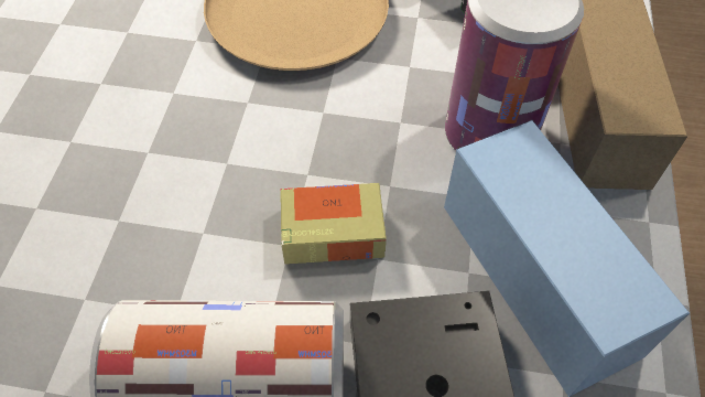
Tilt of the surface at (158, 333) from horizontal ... 6 degrees
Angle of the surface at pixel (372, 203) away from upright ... 90 degrees
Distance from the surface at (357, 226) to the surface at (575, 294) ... 13 cm
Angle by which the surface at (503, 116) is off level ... 90 degrees
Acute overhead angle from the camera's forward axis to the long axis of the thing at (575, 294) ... 26 degrees
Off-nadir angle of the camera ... 34 degrees
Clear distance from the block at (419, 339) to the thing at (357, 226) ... 4 cm
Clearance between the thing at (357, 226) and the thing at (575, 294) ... 4 cm
